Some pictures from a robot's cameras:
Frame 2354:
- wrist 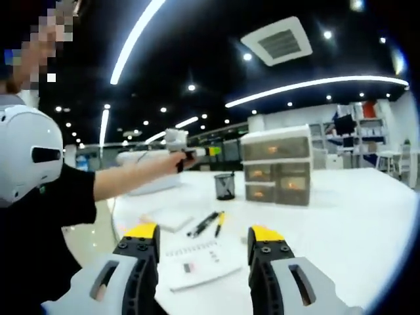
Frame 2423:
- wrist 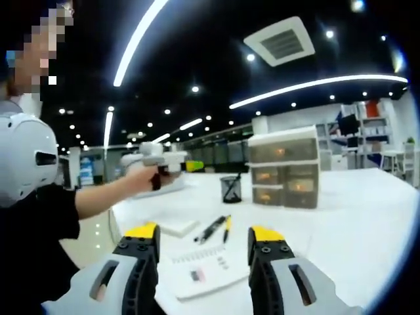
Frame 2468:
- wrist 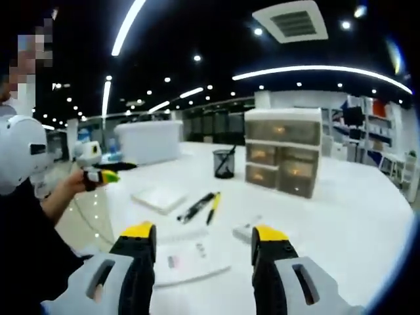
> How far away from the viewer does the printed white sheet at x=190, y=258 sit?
0.16 meters.
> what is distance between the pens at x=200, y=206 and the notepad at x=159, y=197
0.12 meters.
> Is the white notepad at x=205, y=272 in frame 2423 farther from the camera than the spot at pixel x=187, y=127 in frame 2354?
No.
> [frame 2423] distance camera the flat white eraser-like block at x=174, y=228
0.31 meters.
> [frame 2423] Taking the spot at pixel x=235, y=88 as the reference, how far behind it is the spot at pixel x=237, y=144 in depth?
2.21 meters.
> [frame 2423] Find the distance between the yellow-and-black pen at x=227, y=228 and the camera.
0.31 meters.
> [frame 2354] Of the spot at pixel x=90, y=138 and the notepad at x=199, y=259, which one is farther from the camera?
The spot at pixel x=90, y=138.
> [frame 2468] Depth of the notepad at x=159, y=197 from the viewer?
0.35 meters.
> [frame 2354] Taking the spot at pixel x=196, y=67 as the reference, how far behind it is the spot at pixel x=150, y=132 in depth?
2.90 meters.
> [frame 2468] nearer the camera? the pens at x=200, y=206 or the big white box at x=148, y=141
The pens.
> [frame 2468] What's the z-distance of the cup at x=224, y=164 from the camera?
0.49 meters.
